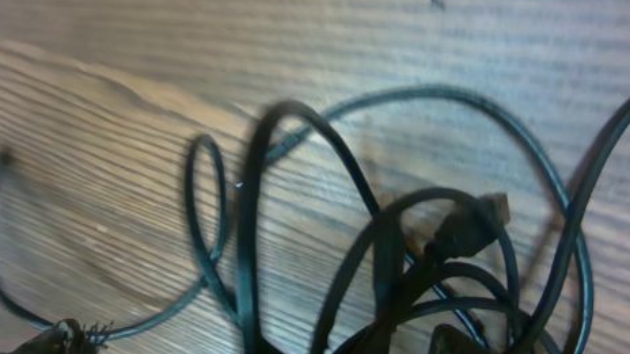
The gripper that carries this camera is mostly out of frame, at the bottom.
<question>Along the gripper's pointing direction, how far is the fingertip plane from the small plug seen at (466,235) (centimetres)? No need to be exact.</question>
<answer>9 cm</answer>
<question>Does the extended centerline of the gripper come within 5 cm of the small plug seen at (466,235)? Reply YES or NO.</question>
<answer>NO</answer>
